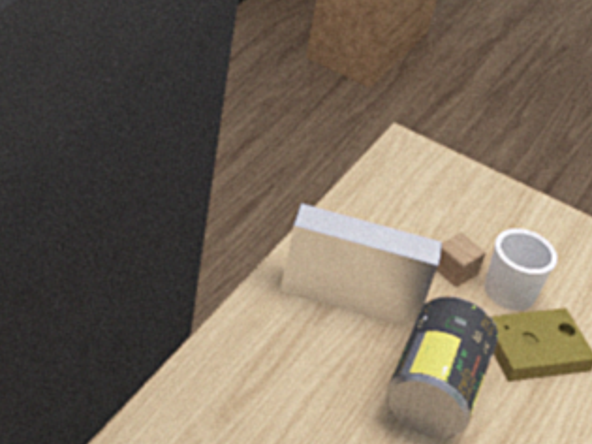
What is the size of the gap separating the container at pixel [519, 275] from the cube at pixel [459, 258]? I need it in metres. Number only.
0.007
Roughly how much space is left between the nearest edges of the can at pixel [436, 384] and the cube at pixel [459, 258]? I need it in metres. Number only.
0.081
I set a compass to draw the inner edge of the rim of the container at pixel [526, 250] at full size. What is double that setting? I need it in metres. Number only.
0.052
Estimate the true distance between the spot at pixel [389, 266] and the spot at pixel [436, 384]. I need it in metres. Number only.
0.134
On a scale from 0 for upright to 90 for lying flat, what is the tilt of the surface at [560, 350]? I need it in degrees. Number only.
90
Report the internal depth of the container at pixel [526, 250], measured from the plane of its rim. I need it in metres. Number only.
0.053
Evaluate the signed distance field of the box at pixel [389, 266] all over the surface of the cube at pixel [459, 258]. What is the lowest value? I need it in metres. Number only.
0.050
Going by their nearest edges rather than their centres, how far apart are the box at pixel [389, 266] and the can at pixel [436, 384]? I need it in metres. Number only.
0.007
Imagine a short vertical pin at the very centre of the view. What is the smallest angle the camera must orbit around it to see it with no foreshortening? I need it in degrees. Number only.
43
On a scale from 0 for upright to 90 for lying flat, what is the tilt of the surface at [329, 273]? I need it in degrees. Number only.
0
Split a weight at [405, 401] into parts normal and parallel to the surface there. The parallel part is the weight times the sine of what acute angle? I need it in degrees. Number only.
90
